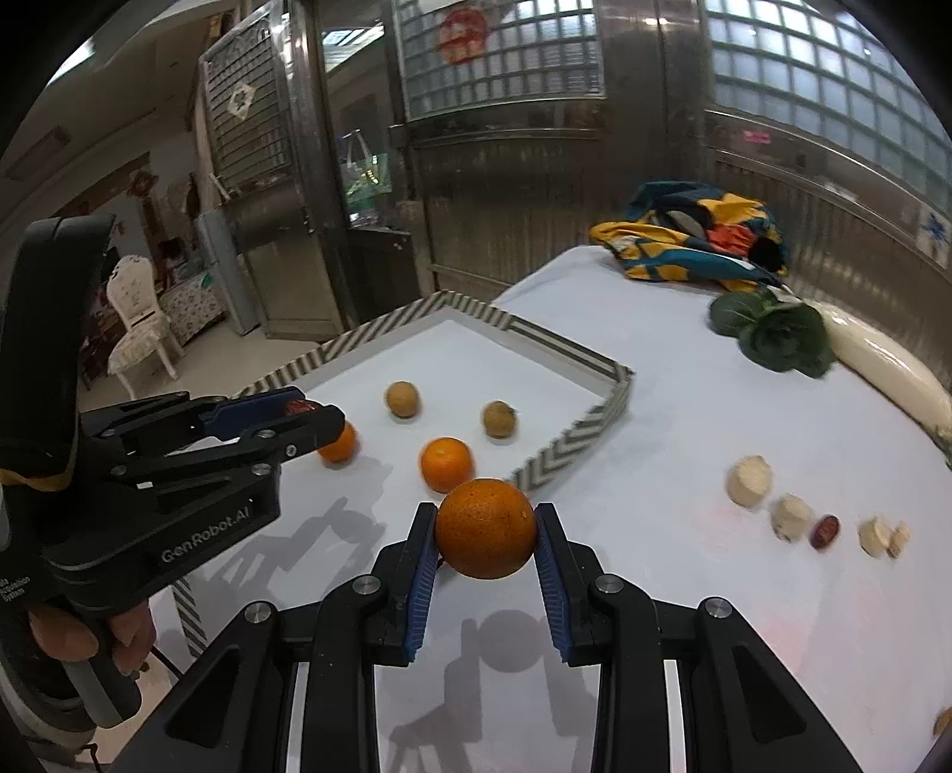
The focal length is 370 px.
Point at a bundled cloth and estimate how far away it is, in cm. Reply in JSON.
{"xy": [699, 232], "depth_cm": 45.5}
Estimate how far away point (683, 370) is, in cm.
30.2
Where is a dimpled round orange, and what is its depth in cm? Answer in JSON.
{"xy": [484, 519], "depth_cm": 10.3}
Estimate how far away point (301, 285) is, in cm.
182.2
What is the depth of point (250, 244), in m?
1.750
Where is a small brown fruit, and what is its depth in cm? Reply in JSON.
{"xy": [497, 414], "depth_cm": 24.5}
